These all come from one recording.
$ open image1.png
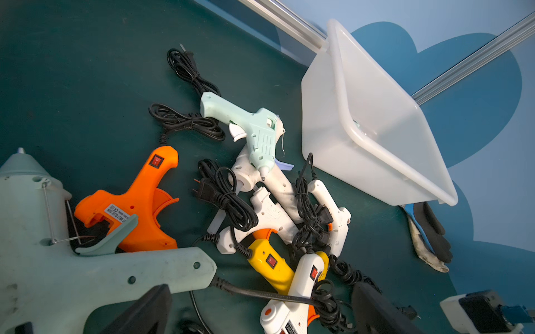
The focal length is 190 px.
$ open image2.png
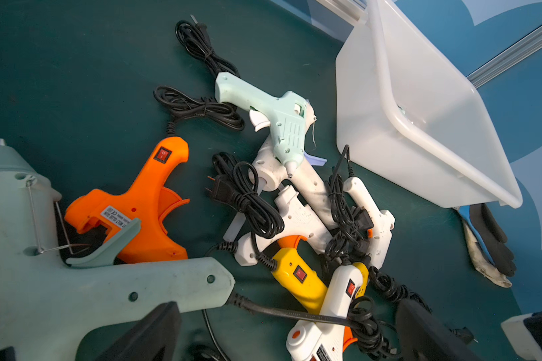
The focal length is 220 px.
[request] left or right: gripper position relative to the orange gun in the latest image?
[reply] Right.
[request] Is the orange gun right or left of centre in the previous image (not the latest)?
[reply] Left.
